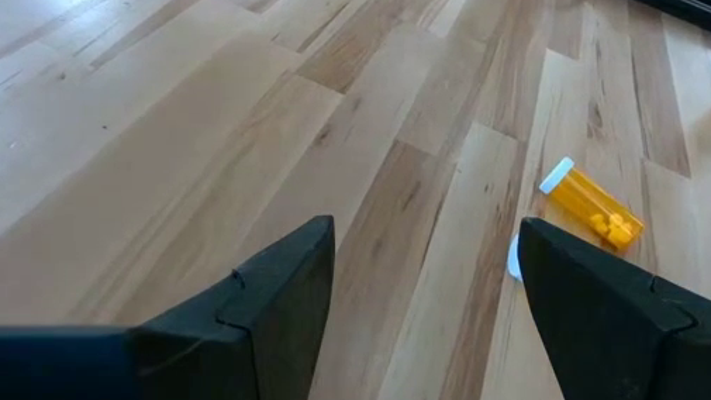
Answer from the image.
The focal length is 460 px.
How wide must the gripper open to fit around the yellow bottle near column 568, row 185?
Looks like 2 cm.
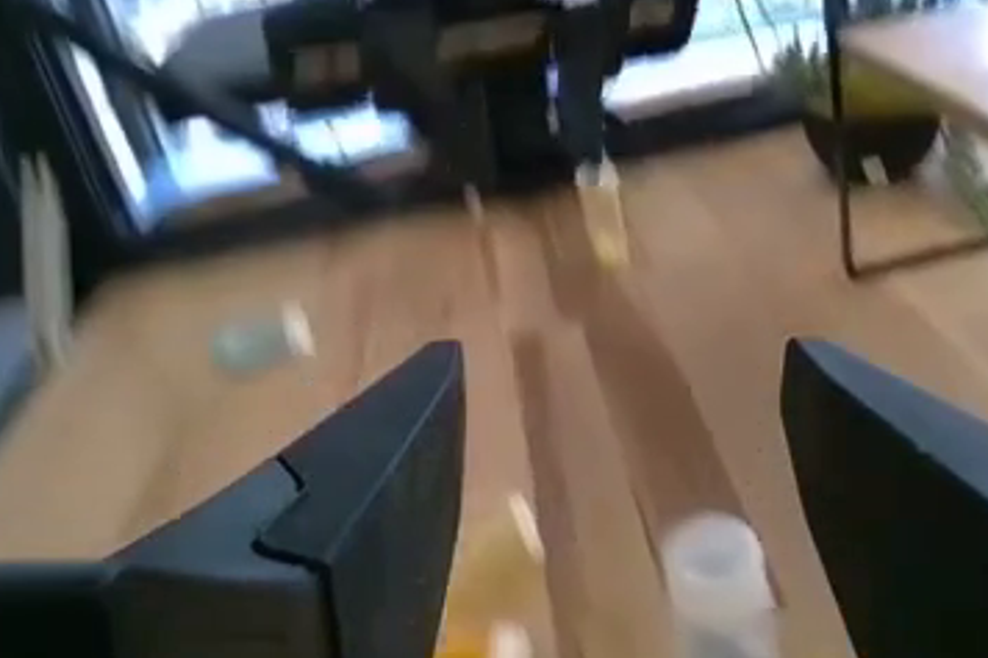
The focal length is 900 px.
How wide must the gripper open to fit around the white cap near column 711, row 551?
Looks like 3 cm.
